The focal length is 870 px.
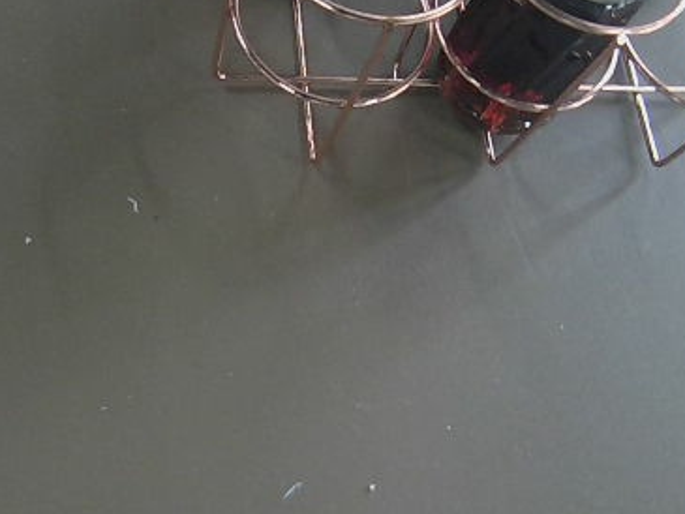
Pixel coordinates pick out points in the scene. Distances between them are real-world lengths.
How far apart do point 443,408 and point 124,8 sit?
0.767 feet

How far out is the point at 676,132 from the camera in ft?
1.511

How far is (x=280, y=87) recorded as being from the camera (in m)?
0.410

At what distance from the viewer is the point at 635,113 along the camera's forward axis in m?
0.457

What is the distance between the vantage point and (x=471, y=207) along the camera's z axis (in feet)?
1.364

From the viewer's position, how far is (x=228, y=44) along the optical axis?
411 millimetres

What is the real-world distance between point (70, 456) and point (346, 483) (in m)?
0.110

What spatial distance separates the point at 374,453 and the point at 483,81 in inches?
6.68

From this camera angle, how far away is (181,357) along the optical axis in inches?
14.09

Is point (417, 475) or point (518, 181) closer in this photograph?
point (417, 475)

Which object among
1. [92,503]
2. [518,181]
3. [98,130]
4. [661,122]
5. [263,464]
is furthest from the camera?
[661,122]

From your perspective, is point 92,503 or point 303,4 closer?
point 92,503

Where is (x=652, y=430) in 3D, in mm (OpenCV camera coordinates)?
(139, 78, 403)

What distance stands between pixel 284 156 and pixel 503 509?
0.592 ft

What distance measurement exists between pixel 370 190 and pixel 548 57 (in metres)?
0.098

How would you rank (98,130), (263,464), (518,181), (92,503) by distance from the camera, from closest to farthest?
(92,503) < (263,464) < (98,130) < (518,181)

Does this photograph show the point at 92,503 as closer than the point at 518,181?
Yes

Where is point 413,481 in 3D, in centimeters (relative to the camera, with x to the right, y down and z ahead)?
(2.9, 9.3, 36.7)

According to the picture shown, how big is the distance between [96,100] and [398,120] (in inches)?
5.58

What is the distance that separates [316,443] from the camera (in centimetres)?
36.1

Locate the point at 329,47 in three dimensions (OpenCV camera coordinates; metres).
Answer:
(-0.006, -0.102, 0.423)

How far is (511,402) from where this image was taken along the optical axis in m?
0.389

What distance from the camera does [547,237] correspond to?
42.1 cm
